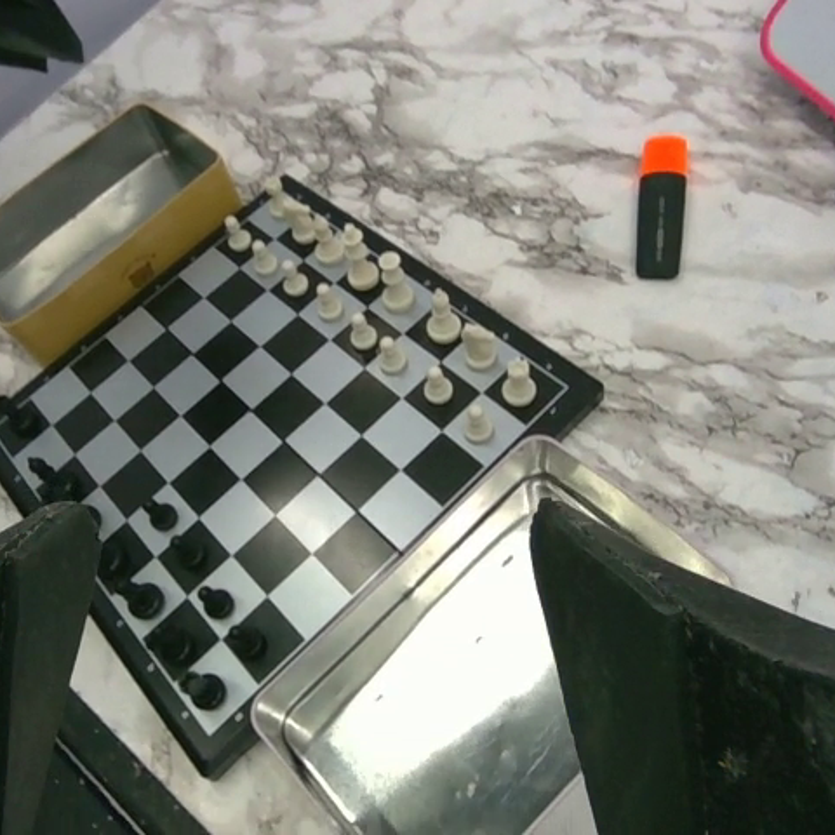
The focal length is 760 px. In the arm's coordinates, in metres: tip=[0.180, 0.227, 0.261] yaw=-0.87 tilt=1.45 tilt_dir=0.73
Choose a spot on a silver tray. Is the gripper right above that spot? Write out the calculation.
Silver tray: pixel (406, 714)
Going straight down, the gripper lands at: (448, 742)
Offset right in the image ≈ -0.019 m
Offset up in the image ≈ 0.013 m
Image right, in the arm's axes = (cos(yaw), sin(yaw)) = (cos(-0.87), sin(-0.87)) = (0.645, -0.764)
Image up, in the arm's axes = (-sin(yaw), cos(yaw)) = (0.764, 0.645)
Move = offset right × image right + offset up × image up = -0.019 × (0.645, -0.764) + 0.013 × (0.764, 0.645) = (-0.002, 0.023) m
Goal = tip + move = (0.180, 0.227) + (-0.002, 0.023) = (0.178, 0.250) m
Length of the move = √((-0.002)² + 0.023²) = 0.023 m
Lined up (within 0.02 m)? 0.023 ≥ 0.02, so no
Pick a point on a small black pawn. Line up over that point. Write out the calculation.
Small black pawn: pixel (200, 686)
Going straight down, the gripper lands at: (448, 742)
Offset right in the image ≈ -0.111 m
Offset up in the image ≈ 0.025 m
Image right, in the arm's axes = (cos(yaw), sin(yaw)) = (cos(-0.87), sin(-0.87)) = (0.645, -0.764)
Image up, in the arm's axes = (-sin(yaw), cos(yaw)) = (0.764, 0.645)
Move = offset right × image right + offset up × image up = -0.111 × (0.645, -0.764) + 0.025 × (0.764, 0.645) = (-0.052, 0.101) m
Goal = tip + move = (0.180, 0.227) + (-0.052, 0.101) = (0.128, 0.328) m
Length of the move = √((-0.052)² + 0.101²) = 0.114 m
Lined up to begin with (within 0.02 m)? 0.114 ≥ 0.02, so no
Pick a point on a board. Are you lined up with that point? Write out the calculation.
Board: pixel (216, 409)
Going straight down, the gripper lands at: (448, 742)
Offset right in the image ≈ -0.121 m
Offset up in the image ≈ 0.188 m
Image right, in the arm's axes = (cos(yaw), sin(yaw)) = (cos(-0.87), sin(-0.87)) = (0.645, -0.764)
Image up, in the arm's axes = (-sin(yaw), cos(yaw)) = (0.764, 0.645)
Move = offset right × image right + offset up × image up = -0.121 × (0.645, -0.764) + 0.188 × (0.764, 0.645) = (0.066, 0.214) m
Goal = tip + move = (0.180, 0.227) + (0.066, 0.214) = (0.246, 0.441) m
Length of the move = √(0.066² + 0.214²) = 0.224 m
Lined up (within 0.02 m)? 0.224 ≥ 0.02, so no
